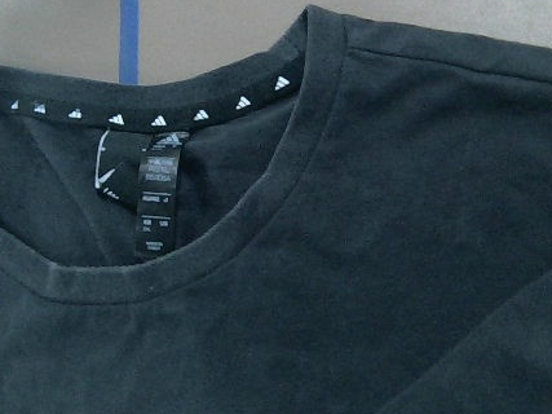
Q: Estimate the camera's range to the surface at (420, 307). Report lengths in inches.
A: 8.8 inches
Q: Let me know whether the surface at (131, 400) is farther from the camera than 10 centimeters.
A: Yes
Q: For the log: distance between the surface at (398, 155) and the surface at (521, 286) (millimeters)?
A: 66 millimeters
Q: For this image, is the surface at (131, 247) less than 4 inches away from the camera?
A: No
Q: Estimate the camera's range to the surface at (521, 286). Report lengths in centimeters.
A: 21.6 centimeters
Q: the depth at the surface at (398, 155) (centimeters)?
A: 24.0 centimeters
